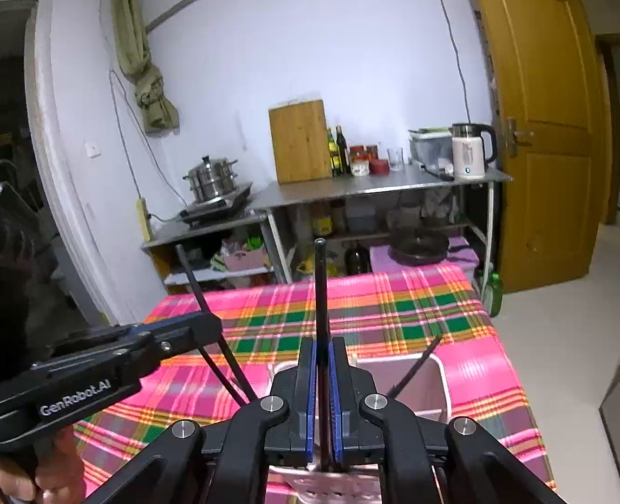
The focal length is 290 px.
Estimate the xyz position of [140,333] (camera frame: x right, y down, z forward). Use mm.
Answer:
(-84, 38, 119)

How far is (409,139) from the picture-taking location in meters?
1.418

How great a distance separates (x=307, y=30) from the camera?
4.084 feet

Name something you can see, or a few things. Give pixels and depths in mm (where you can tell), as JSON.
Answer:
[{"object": "slanted black chopstick", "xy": [194, 288]}, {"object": "pink holder", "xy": [437, 381], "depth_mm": 203}]

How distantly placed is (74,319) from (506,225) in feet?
12.000

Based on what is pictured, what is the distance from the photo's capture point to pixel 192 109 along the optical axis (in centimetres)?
149.8

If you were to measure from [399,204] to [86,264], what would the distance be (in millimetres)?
1651

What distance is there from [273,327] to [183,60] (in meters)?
1.720

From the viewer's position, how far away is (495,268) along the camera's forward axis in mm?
1341

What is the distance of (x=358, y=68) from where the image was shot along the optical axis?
4.303 feet

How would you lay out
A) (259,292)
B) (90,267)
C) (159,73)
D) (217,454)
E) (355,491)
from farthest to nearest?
(159,73) > (90,267) > (259,292) > (355,491) > (217,454)

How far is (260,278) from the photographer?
1.433 meters

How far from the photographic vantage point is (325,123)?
55.53 inches

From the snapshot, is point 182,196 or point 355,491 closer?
point 355,491

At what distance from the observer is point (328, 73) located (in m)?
1.349

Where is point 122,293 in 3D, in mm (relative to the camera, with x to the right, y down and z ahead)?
(-953, 191, 1214)

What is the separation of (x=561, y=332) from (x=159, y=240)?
2157mm

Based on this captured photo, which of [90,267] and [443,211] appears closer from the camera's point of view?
[90,267]
